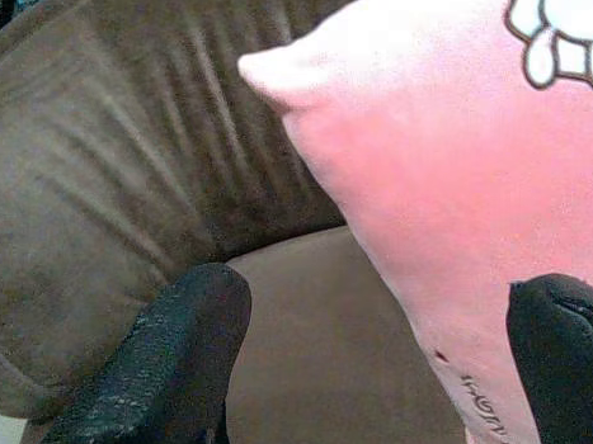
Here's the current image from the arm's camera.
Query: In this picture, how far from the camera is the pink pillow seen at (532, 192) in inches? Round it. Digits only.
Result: 10
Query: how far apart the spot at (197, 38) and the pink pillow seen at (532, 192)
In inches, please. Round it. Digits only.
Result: 19
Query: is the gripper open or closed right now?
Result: it's open, with its two black fingers spread well apart.
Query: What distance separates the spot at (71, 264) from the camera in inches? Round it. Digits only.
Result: 22
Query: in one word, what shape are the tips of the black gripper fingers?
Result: rounded
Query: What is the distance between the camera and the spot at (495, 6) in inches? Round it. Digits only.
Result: 10
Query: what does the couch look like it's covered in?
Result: it looks like a soft, suede-like brown fabric.
